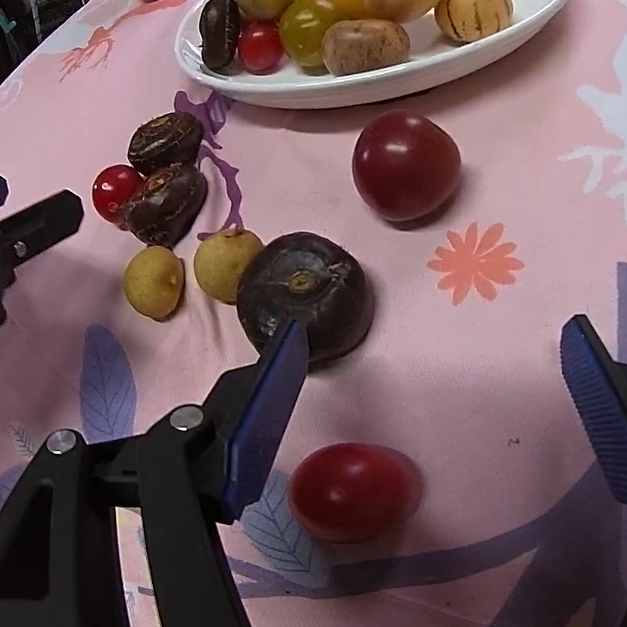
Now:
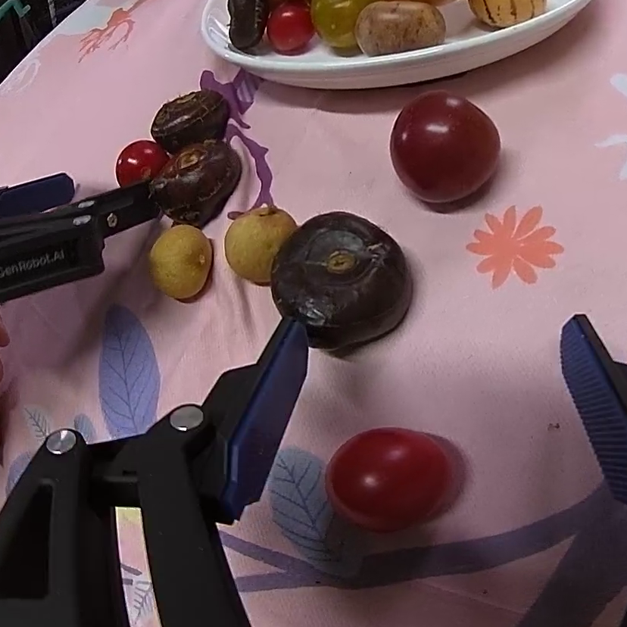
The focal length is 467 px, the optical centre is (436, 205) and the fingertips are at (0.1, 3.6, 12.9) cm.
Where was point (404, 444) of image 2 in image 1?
[363, 459]
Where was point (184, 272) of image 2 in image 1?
[156, 292]
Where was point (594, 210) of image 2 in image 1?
[556, 224]
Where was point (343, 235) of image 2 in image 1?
[304, 255]
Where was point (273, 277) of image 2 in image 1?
[239, 297]
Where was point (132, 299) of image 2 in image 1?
[110, 319]
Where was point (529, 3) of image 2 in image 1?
[494, 17]
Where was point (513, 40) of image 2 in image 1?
[477, 55]
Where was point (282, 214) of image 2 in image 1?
[248, 235]
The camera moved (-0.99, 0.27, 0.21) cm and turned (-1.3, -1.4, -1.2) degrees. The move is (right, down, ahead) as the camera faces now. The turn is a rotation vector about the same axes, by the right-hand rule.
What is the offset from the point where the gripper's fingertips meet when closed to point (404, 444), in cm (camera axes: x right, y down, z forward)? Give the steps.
In image 1: (363, 459)
Lens distortion: too large to triangulate
Depth by eye ≈ 10.7 cm
Right of the camera ≈ -0.8 cm
Down from the camera ≈ 6.1 cm
Offset = (right, down, depth) − fingertips = (-0.8, 6.1, 10.7) − (0.1, 3.6, 12.9) = (-0.9, 2.5, -2.2) cm
Is that point where the fingertips would close? maybe
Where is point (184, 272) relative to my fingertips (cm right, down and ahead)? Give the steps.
In image 1: (156, 292)
Lens distortion: too large to triangulate
Depth by eye ≈ 15.5 cm
Right of the camera ≈ -9.4 cm
Down from the camera ≈ 2.5 cm
Offset = (right, down, depth) − fingertips = (-9.4, 2.5, 15.5) − (0.1, 3.6, 12.9) = (-9.5, -1.1, 2.6) cm
Is that point where the fingertips would close? no
